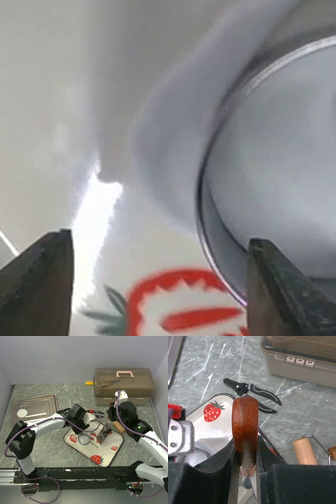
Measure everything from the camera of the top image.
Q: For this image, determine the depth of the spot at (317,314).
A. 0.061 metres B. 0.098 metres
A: B
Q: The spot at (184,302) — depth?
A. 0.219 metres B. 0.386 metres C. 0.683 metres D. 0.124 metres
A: A
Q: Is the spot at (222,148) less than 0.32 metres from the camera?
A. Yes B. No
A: A
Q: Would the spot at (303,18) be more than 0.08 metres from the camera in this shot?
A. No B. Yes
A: B
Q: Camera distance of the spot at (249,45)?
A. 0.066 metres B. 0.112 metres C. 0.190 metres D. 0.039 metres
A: C
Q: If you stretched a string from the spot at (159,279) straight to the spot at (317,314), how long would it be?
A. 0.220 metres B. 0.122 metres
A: B
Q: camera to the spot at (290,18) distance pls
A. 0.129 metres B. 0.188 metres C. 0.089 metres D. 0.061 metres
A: B
